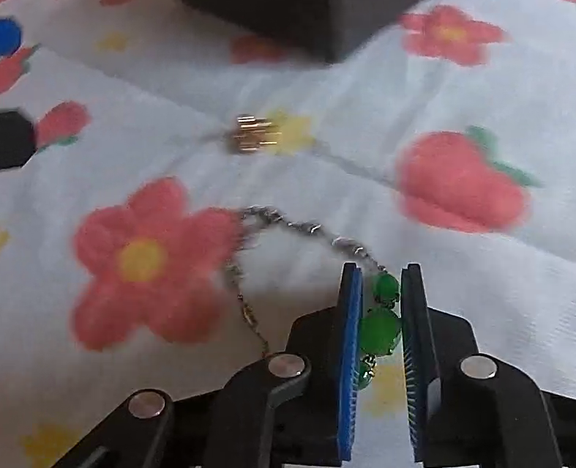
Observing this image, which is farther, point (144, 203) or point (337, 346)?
point (144, 203)

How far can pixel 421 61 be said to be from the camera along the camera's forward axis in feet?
0.63

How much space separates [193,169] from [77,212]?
5.1 cm

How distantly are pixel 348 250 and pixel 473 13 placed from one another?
0.16m

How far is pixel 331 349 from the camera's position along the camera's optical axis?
91 mm

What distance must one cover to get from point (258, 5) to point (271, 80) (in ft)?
0.14

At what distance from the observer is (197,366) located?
0.13 m

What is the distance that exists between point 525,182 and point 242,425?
131 mm

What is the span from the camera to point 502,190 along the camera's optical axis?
14.7 cm

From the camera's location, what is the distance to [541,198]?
0.14 meters

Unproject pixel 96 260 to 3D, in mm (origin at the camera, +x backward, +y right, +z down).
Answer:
(-154, -70, 11)

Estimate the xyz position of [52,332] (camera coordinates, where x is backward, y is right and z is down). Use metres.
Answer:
(-0.140, -0.083, 0.036)

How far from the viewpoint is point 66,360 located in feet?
0.44

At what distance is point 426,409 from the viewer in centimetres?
7.5

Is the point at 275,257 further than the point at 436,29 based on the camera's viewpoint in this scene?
No

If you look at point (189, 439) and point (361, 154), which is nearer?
point (189, 439)

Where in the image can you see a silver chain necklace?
[312,229]

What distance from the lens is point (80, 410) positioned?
0.409 feet
